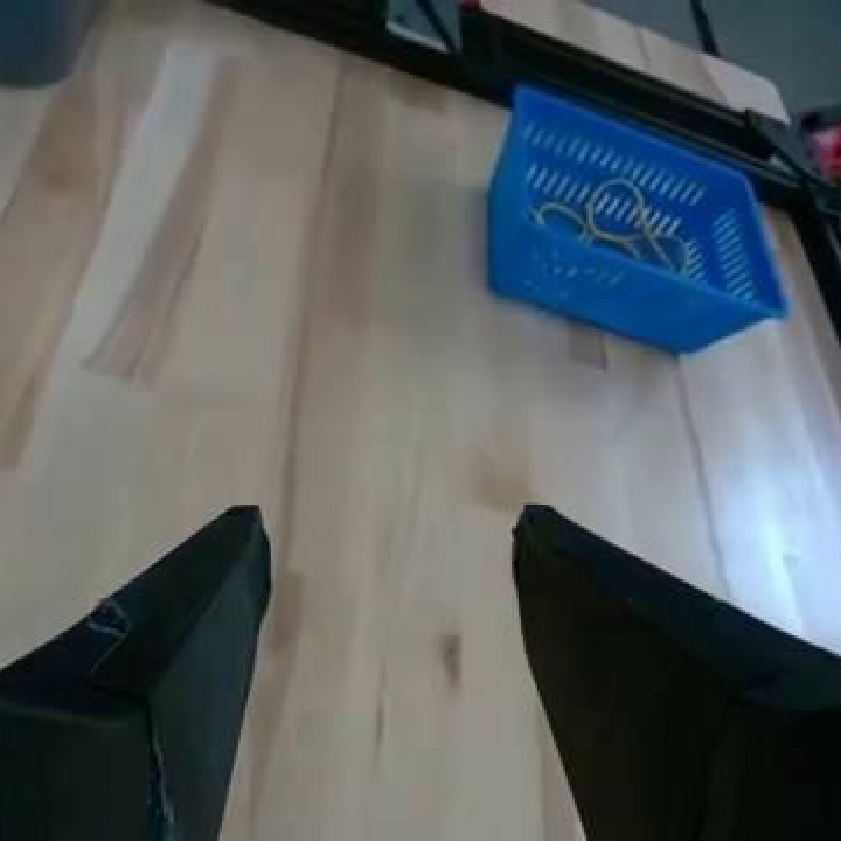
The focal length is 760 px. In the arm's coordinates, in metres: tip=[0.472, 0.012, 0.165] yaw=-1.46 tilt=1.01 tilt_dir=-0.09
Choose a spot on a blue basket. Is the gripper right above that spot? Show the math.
Blue basket: pixel (673, 302)
Going straight down, the gripper lands at: (204, 767)
Offset right in the image ≈ 0.207 m
Offset up in the image ≈ 0.218 m
Image right, in the arm's axes = (cos(yaw), sin(yaw)) = (cos(-1.46), sin(-1.46)) = (0.111, -0.994)
Image up, in the arm's axes = (-sin(yaw), cos(yaw)) = (0.994, 0.111)
Move = offset right * image right + offset up * image up = 0.207 * (0.111, -0.994) + 0.218 * (0.994, 0.111) = (0.240, -0.182) m
Goal = tip + move = (0.472, 0.012) + (0.240, -0.182) = (0.712, -0.170) m
Length of the move = sqrt(0.240^2 + (-0.182)^2) = 0.301 m
Lined up (within 0.02 m)? 0.301 >= 0.02, so no
